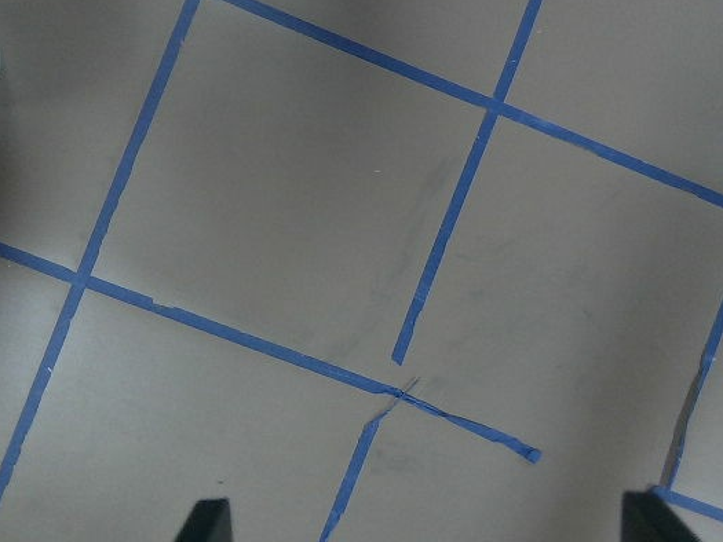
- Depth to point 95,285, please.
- 48.4 cm.
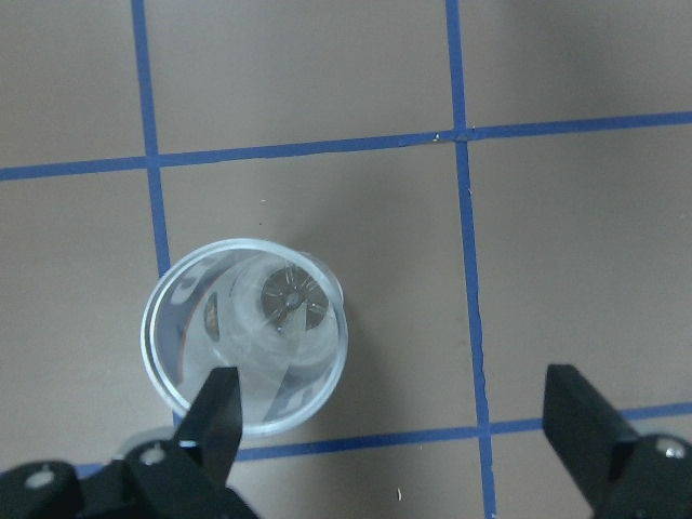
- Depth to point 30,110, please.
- 39.3 cm.
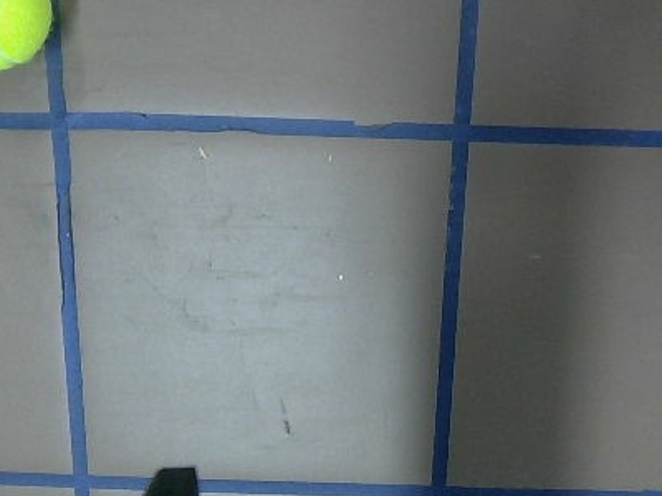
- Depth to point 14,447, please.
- 52.1 cm.
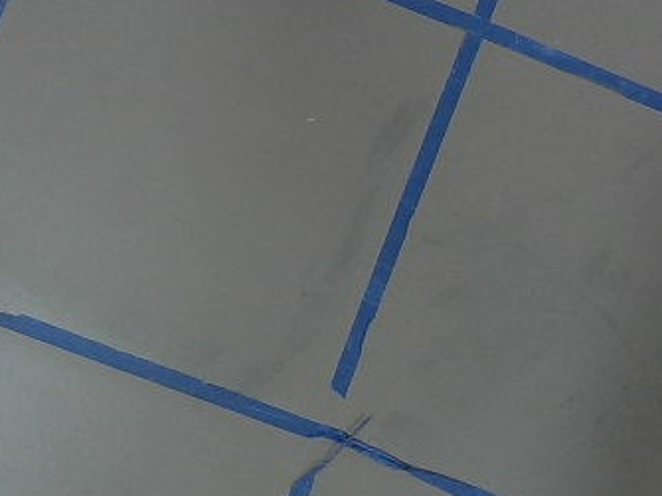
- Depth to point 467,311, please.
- 50.9 cm.
